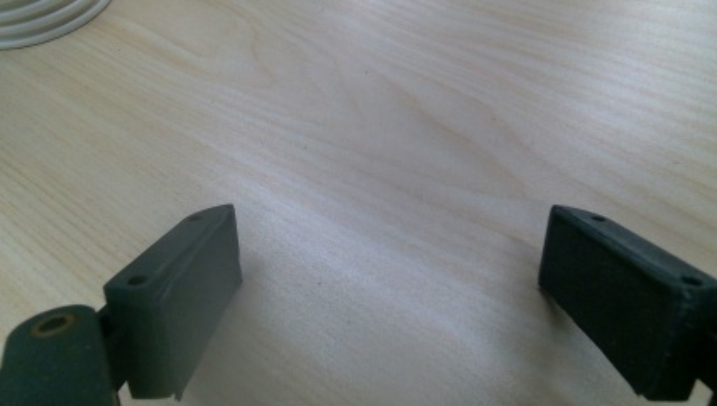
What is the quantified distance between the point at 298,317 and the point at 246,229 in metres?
0.03

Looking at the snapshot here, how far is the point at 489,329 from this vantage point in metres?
0.09

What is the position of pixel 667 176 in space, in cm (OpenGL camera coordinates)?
(9.7, 0.8, -11.4)

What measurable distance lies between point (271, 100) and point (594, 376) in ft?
0.41

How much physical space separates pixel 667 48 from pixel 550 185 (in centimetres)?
8.6

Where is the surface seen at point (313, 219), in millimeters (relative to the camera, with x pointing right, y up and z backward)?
(-13, -5, -109)

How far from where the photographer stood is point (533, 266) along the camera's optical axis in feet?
0.33

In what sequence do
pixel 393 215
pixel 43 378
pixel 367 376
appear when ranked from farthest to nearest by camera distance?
1. pixel 393 215
2. pixel 367 376
3. pixel 43 378

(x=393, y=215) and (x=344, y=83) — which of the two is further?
(x=344, y=83)

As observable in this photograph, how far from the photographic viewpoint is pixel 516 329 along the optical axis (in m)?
0.09

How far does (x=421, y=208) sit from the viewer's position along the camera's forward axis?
4.34 inches

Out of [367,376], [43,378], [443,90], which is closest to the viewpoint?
[43,378]

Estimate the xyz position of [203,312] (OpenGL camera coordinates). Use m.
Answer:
(-0.030, -0.021, -0.071)

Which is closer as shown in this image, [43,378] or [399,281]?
[43,378]

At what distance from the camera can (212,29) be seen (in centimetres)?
15.0

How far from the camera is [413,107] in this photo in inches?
5.07

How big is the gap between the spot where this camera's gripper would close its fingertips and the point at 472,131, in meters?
0.04

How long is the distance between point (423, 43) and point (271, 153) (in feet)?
0.25

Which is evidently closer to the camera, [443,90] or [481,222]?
[481,222]

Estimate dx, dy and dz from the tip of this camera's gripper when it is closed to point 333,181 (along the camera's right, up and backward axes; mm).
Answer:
(-16, 13, -3)

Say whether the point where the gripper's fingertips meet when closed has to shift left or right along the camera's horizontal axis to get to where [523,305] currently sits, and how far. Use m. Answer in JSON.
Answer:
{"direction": "right", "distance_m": 0.035}

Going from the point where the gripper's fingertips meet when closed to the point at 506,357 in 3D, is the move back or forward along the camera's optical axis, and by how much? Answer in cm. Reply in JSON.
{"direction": "back", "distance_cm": 2.2}

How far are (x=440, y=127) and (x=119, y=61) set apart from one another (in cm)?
12.6

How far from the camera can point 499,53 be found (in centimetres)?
14.1

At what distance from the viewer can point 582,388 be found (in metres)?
0.09

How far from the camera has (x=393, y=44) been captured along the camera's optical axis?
5.67 inches

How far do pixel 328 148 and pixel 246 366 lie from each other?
0.07m
